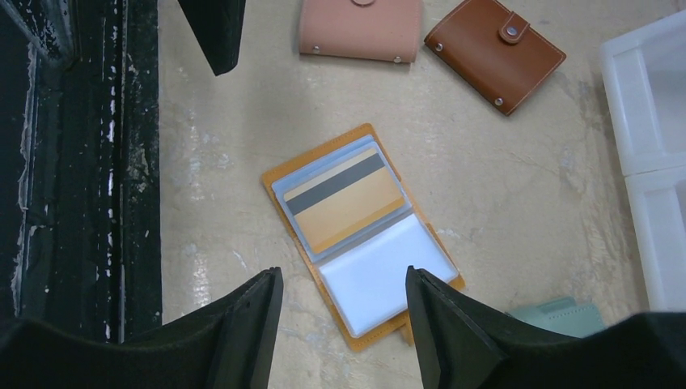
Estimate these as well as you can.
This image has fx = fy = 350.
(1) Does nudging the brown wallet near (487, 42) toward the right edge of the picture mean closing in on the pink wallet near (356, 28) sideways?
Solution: no
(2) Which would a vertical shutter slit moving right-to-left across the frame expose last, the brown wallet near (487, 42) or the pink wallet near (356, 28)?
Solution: the pink wallet
